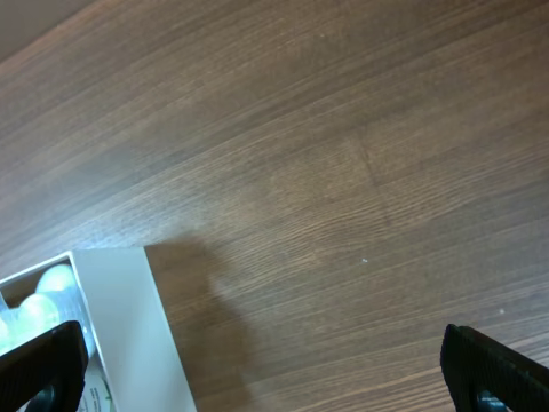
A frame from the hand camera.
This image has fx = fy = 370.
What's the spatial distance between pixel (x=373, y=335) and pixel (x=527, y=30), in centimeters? 30.6
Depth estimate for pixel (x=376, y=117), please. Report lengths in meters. 0.352
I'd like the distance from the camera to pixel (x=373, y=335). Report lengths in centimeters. 33.8
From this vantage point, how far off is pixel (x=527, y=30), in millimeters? 326
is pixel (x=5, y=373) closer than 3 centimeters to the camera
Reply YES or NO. NO.
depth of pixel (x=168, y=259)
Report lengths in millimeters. 393
